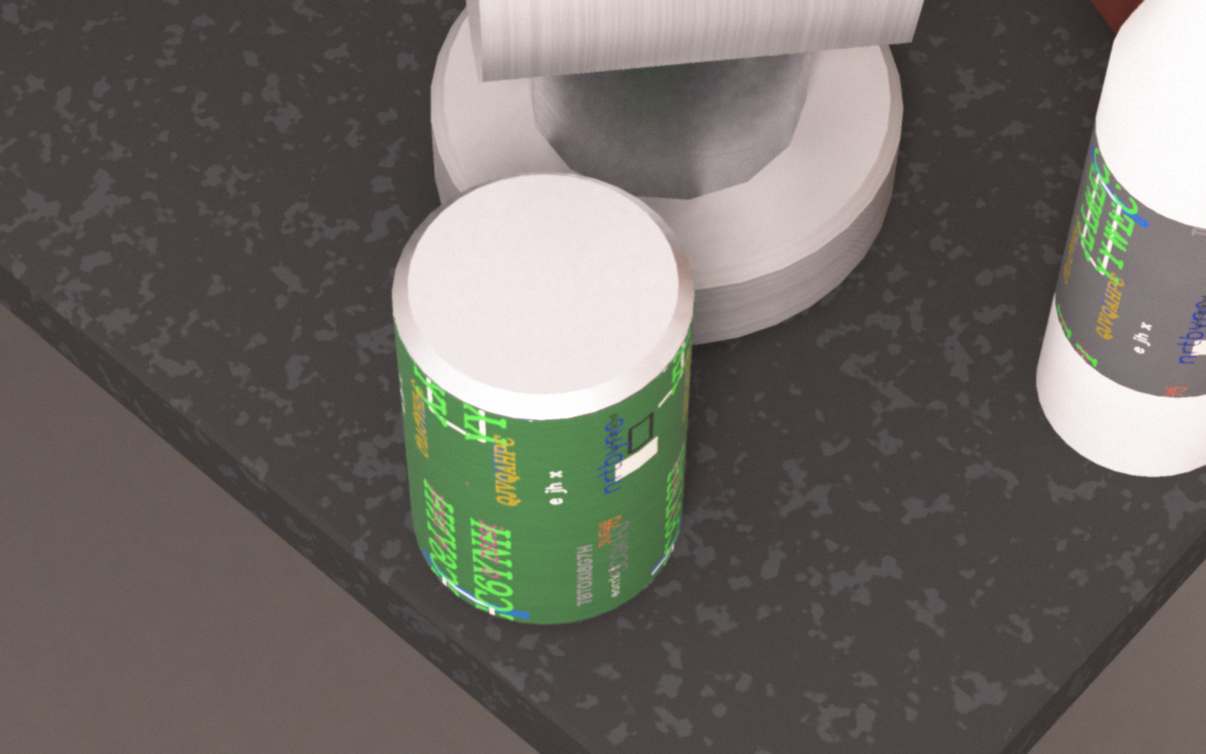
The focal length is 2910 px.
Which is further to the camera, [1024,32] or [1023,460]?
[1024,32]

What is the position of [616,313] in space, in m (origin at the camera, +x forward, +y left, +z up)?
(0.705, -0.003, 0.015)

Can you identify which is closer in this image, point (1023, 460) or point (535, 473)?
point (535, 473)

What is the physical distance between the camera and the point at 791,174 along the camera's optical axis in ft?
2.70

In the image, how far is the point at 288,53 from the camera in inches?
35.10

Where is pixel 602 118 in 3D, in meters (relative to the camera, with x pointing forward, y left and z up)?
(0.796, 0.000, 0.071)

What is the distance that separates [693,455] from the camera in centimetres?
81.2

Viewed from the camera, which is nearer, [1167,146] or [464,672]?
[1167,146]

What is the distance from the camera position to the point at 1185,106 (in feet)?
2.26

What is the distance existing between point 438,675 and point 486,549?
3.302 ft

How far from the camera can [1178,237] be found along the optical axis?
720 millimetres

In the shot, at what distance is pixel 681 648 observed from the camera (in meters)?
0.78

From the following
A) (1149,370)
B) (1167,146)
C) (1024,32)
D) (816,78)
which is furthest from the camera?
(1024,32)

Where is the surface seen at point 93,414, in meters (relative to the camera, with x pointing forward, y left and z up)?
(1.846, 0.323, -0.024)

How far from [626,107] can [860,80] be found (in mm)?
89

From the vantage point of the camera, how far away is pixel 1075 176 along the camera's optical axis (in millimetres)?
867

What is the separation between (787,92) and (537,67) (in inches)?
3.46

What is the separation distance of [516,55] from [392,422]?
127mm

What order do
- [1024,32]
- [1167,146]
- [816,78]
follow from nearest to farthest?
[1167,146] < [816,78] < [1024,32]

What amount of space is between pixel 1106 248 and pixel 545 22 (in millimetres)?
154

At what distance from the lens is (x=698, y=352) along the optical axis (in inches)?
32.73

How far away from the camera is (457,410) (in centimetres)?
70.1

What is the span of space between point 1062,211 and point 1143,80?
16.4 centimetres
